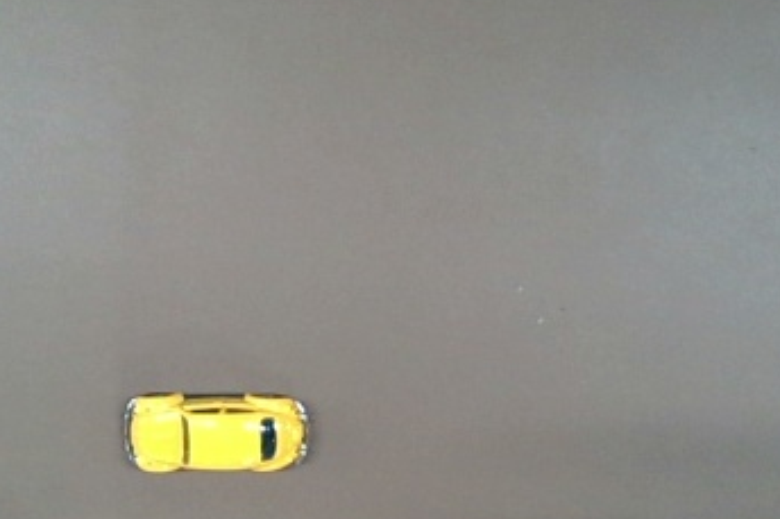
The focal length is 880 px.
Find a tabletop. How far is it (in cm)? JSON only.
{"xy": [665, 125], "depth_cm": 52.9}
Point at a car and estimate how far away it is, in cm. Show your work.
Pixel: (218, 436)
Edge pixels: (125, 432), (309, 432)
Span in pixels = 309 - 125 = 184 px
Real span ≈ 11.1 cm
Distance from the camera = focal length · real span / span in pixels = 880 · 11.1 / 184 = 53.1 cm
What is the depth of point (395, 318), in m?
0.542
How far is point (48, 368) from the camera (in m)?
0.546
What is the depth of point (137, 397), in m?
0.546
